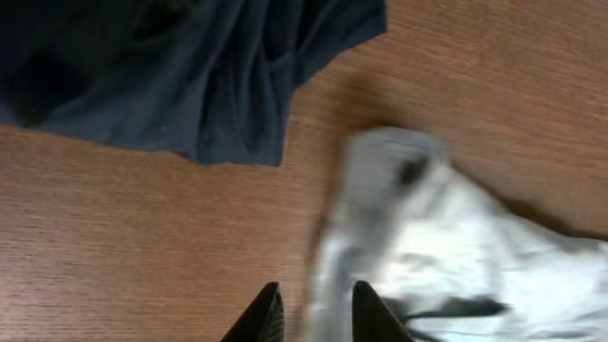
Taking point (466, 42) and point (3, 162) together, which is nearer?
point (3, 162)

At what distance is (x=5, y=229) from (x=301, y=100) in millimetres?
149

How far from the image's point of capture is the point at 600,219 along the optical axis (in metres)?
0.249

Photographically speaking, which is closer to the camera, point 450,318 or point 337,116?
point 337,116

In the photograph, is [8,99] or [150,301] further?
[150,301]

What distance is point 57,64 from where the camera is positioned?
108 mm

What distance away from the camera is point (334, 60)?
0.175 metres

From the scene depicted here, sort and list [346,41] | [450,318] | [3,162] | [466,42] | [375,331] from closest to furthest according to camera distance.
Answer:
[375,331], [346,41], [3,162], [466,42], [450,318]

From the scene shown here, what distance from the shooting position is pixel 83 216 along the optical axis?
6.75 inches

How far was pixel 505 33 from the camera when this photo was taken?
0.619 ft

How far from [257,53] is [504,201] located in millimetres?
184

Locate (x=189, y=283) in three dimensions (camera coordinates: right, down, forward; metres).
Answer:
(-0.062, 0.061, 0.193)

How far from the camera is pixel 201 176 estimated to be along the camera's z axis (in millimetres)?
177

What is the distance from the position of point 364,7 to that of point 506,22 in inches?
4.24

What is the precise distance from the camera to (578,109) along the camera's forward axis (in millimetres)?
215

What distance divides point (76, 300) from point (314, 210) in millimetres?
130

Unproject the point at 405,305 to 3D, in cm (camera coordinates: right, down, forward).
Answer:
(6.7, 9.0, 23.0)

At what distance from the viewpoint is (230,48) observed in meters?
0.134

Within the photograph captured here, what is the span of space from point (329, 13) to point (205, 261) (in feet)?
0.452

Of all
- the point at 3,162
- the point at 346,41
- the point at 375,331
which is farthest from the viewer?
the point at 3,162

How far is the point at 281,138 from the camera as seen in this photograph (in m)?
0.154

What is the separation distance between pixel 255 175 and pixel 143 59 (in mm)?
80

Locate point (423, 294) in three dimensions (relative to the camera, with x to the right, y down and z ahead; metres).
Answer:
(0.080, 0.083, 0.231)
